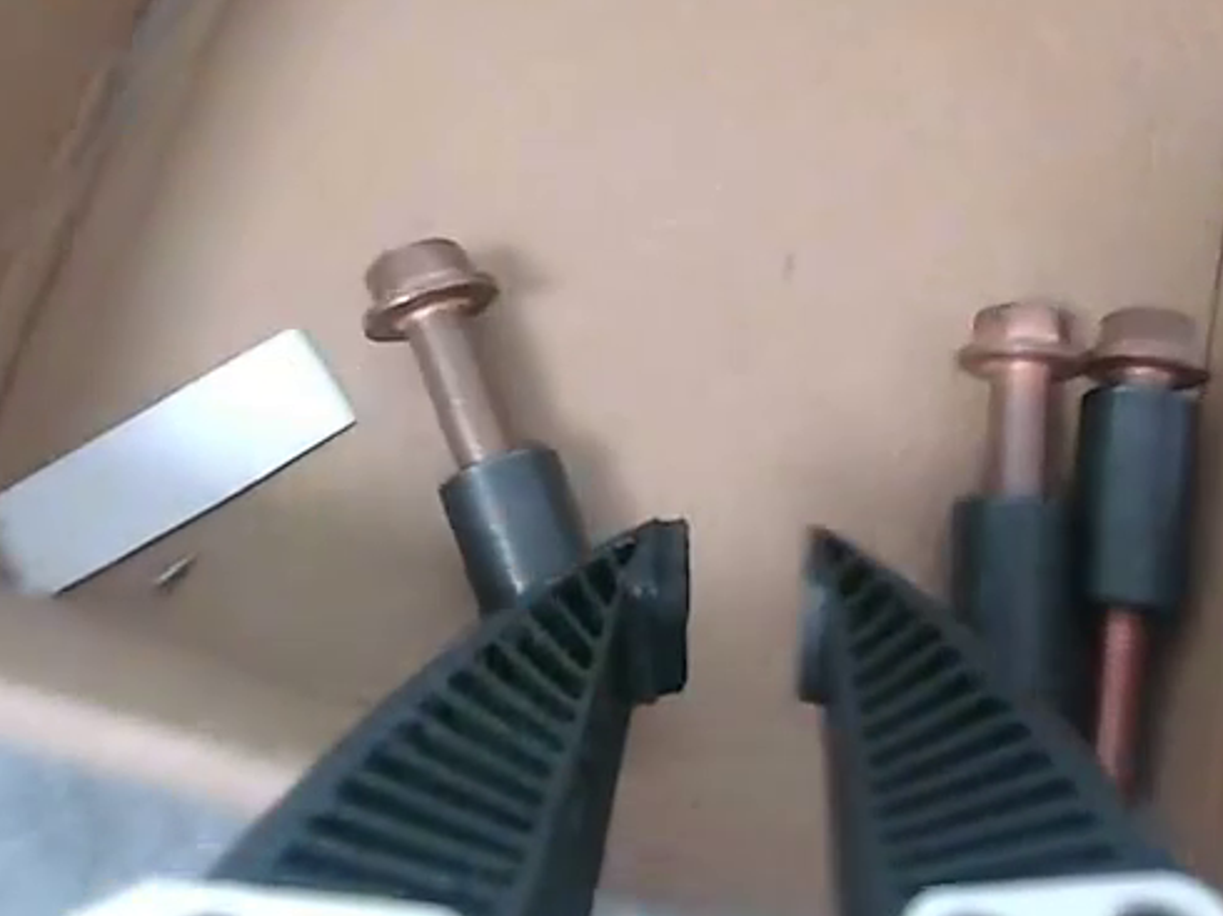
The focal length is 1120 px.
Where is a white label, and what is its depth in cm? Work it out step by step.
Location: (170, 458)
Edge pixels: (136, 415), (196, 519)
Apparent size = √((196 − 136)² + (519 − 415)²) = 120 px
Real size ≈ 1.8 cm
Depth = focal length × real size / apparent size = 1120 × 1.8 / 120 = 16.8 cm
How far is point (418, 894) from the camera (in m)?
0.076
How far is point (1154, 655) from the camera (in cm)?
18.0
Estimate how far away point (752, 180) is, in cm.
19.3
